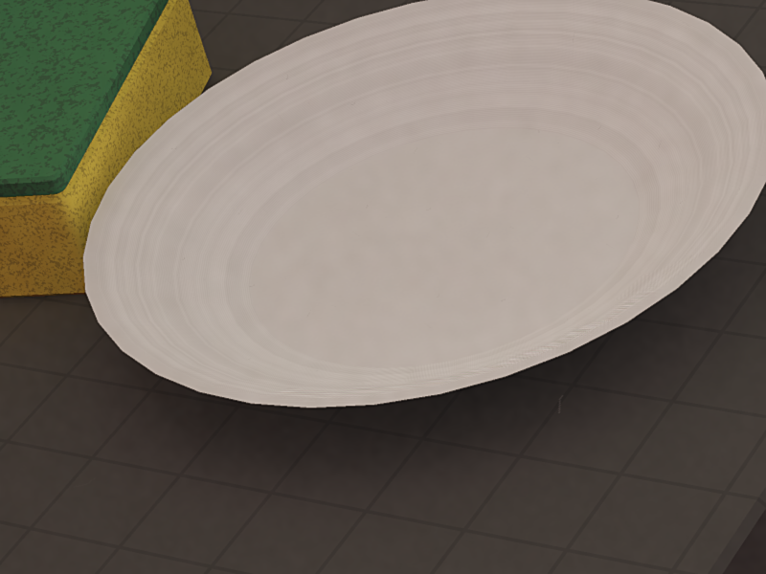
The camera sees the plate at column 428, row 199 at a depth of 88.6 centimetres.
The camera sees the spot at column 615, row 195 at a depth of 86.6 centimetres.
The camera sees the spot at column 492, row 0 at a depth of 92.4 centimetres.
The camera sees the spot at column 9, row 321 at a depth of 89.6 centimetres.
